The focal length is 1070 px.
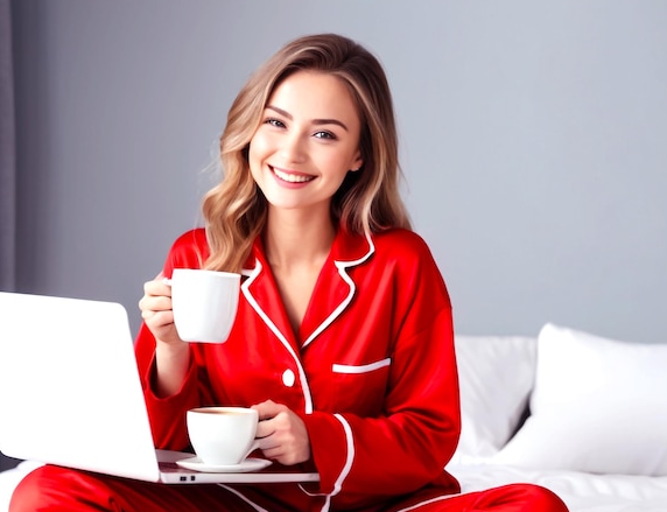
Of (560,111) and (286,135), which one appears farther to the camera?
(560,111)

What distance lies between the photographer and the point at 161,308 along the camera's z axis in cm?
151

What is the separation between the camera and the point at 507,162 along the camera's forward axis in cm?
295

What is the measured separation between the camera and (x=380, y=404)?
5.78ft

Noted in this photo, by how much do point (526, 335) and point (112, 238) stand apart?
1235 millimetres

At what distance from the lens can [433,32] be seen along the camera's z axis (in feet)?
9.77

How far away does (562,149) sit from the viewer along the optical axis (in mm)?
2922

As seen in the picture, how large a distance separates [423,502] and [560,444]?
860 mm

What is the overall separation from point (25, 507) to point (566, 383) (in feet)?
4.88

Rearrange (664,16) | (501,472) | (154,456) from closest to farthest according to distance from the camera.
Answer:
(154,456) < (501,472) < (664,16)

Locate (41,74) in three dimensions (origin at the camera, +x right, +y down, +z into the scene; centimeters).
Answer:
(-86, -54, 315)

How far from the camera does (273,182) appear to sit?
175cm

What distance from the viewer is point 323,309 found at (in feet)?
5.68

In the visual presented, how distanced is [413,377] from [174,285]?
49cm

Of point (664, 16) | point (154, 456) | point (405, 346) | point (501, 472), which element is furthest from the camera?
point (664, 16)

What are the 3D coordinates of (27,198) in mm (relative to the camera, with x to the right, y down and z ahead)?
(-904, -169, 3146)

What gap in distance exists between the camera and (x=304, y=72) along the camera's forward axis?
178 centimetres

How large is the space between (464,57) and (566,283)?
2.25 ft

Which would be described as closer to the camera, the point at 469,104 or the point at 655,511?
the point at 655,511

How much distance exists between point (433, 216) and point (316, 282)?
128 cm

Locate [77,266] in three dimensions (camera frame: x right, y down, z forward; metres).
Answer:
(-0.76, 0.03, 3.16)

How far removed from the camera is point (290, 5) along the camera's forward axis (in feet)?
10.0

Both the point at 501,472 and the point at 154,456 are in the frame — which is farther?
the point at 501,472
